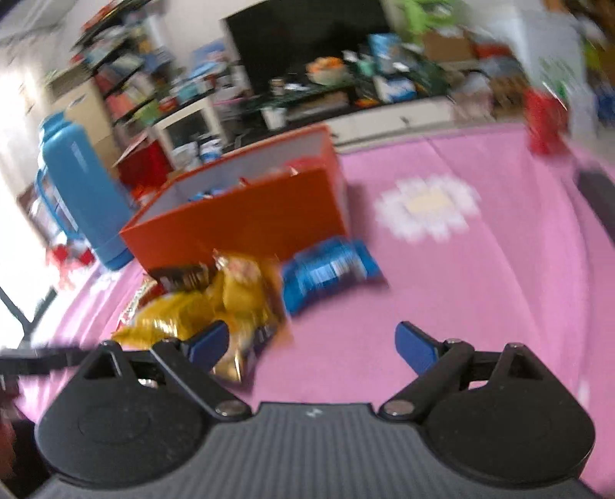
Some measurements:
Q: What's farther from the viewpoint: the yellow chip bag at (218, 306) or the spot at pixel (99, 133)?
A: The spot at pixel (99, 133).
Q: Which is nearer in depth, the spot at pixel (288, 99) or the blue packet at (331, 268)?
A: The blue packet at (331, 268) is closer to the camera.
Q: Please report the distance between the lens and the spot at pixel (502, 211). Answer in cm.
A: 27.1 centimeters.
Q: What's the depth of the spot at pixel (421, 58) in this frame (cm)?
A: Estimated at 134.8 centimeters.
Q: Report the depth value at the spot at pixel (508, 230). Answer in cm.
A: It's 24.8 centimeters away.
